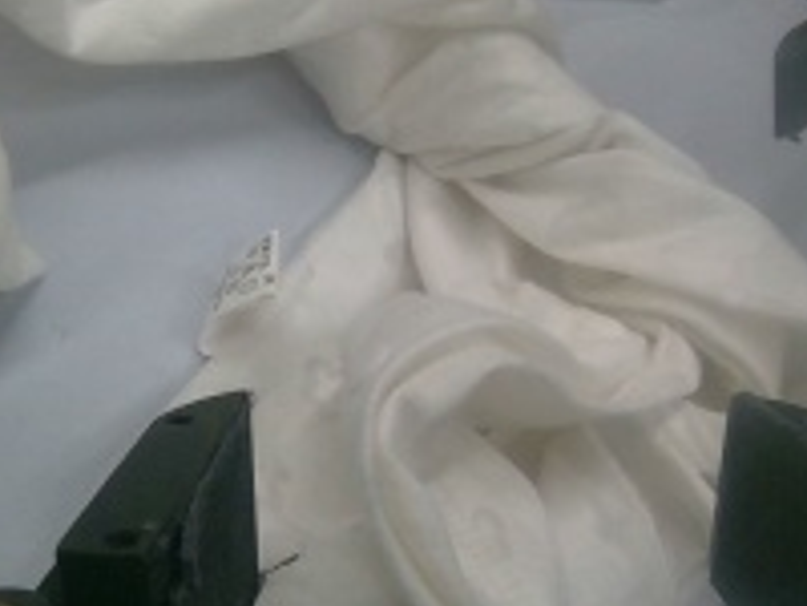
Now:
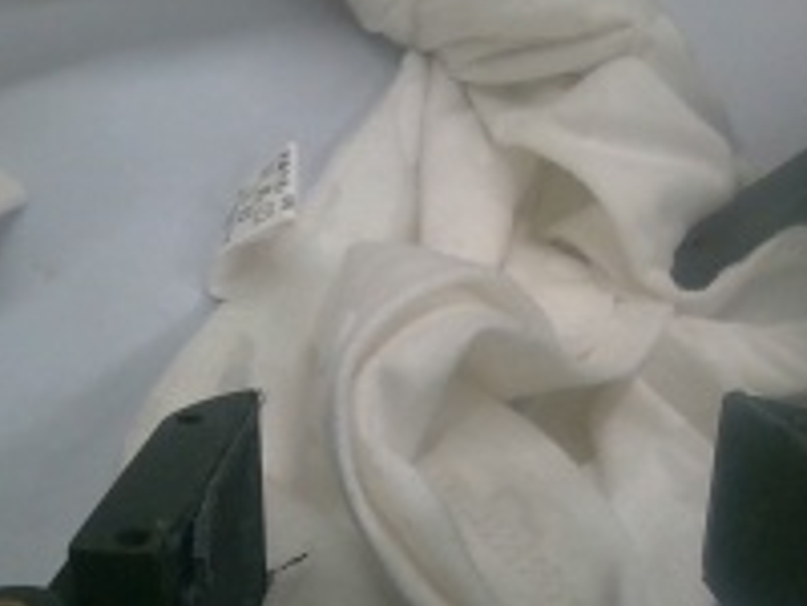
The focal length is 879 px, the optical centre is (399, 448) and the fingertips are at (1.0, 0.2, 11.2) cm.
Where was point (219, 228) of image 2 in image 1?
[208, 298]
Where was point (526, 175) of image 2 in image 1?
[507, 251]
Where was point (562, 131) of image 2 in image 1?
[541, 212]
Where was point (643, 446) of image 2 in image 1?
[581, 487]
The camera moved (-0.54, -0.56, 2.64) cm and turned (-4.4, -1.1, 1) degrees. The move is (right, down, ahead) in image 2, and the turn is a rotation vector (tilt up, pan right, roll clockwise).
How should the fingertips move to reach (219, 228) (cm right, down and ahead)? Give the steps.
In image 1: (208, 298)
Lens distortion: small
With the camera's turn undone = (208, 298) rotated by (4.4, 1.1, -1) degrees = (219, 232)
Parallax in y = 232 - 228 = 4 px, too small to triangulate
Depth: about 15.7 cm
Right of the camera = (x - centre x) * depth / focal length = (219 - 399) * 15.7 / 879 = -3.2 cm
Down from the camera = (y - centre y) * depth / focal length = (228 - 448) * 15.7 / 879 = -3.9 cm
Offset = (right, down, depth) - fingertips = (-3.2, -3.9, 15.7) - (1.0, 0.2, 11.2) = (-4.2, -4.1, 4.5) cm
Would closing now pinch that exact spot? no
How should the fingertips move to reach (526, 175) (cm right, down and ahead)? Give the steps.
In image 1: (507, 251)
Lens distortion: small
With the camera's turn undone = (507, 251) rotated by (4.4, 1.1, -1) degrees = (522, 176)
Parallax in x = 522 - 526 = -4 px, too small to triangulate
Depth: about 16.7 cm
Right of the camera = (x - centre x) * depth / focal length = (526 - 399) * 16.7 / 879 = 2.4 cm
Down from the camera = (y - centre y) * depth / focal length = (175 - 448) * 16.7 / 879 = -5.2 cm
Offset = (right, down, depth) - fingertips = (2.4, -5.2, 16.7) - (1.0, 0.2, 11.2) = (1.4, -5.4, 5.5) cm
Would closing now pinch that exact spot? no
